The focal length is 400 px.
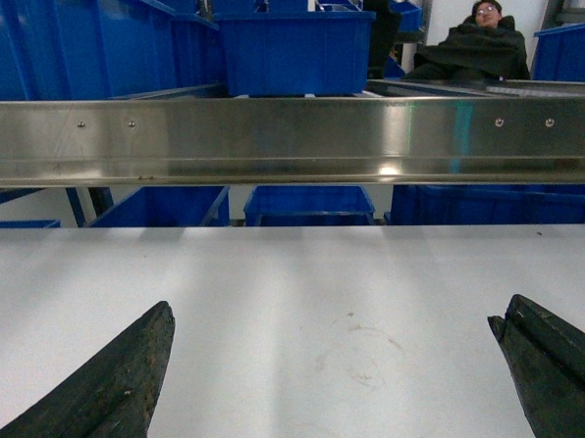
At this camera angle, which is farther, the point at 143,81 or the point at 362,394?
the point at 143,81

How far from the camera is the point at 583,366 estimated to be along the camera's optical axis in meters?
0.074

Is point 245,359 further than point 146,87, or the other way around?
point 146,87

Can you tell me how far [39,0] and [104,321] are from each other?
35.0cm

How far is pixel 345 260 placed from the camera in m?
0.478

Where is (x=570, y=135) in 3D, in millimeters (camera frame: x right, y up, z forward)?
(318, 96, 444)

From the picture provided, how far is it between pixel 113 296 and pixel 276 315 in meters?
0.179

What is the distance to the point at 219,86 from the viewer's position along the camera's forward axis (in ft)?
3.071

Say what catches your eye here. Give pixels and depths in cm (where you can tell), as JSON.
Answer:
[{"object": "person", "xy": [483, 41]}, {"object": "large blue crate", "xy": [72, 41], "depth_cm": 48.5}]

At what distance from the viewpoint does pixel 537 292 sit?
0.420 m

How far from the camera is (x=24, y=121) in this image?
445mm

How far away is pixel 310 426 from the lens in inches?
11.46

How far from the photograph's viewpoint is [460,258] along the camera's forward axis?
0.478m

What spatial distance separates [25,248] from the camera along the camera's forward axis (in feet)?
1.695

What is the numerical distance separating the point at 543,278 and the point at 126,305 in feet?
1.506

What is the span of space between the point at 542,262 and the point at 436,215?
0.362 meters

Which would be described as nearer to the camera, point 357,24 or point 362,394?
point 362,394

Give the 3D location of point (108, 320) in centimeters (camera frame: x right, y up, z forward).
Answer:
(-18.2, -10.1, 39.6)
